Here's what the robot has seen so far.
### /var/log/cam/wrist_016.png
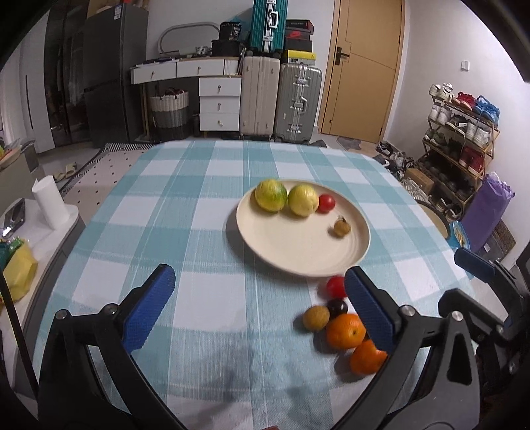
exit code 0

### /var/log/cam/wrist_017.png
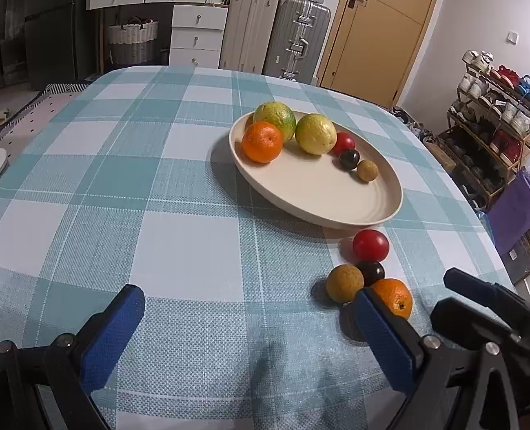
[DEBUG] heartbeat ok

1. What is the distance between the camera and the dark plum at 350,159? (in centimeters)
The camera is 31.0cm from the dark plum at 350,159.
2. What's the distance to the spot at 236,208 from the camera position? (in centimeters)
About 23.6cm.
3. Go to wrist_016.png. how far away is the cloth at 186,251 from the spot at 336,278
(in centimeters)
Roughly 21.1cm.
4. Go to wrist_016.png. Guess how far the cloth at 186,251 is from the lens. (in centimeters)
Estimated at 27.9cm.
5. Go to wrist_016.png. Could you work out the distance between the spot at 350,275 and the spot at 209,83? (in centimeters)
Best guess: 193.0cm.
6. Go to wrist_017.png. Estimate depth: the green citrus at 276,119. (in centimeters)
The green citrus at 276,119 sits about 28.2cm away.
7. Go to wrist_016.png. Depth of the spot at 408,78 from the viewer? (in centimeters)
Around 162.4cm.
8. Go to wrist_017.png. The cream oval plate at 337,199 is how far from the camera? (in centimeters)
Depth: 27.6cm.
